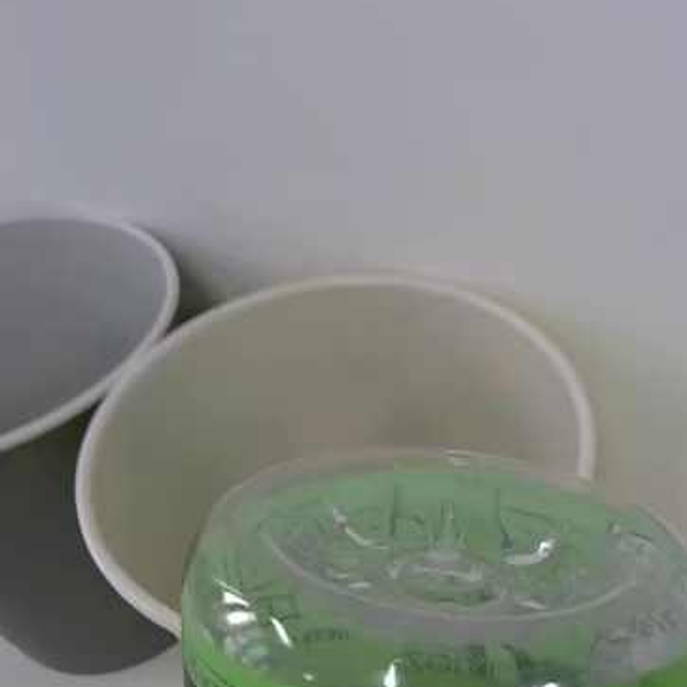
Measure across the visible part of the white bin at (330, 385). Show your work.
True span ≈ 20.7 cm
Edges: (78, 514), (548, 339)
Span in the image = √((548 − 78)² + (514 − 339)²) = 502 px
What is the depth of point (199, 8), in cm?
30.4
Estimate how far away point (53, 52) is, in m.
0.36
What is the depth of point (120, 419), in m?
0.32
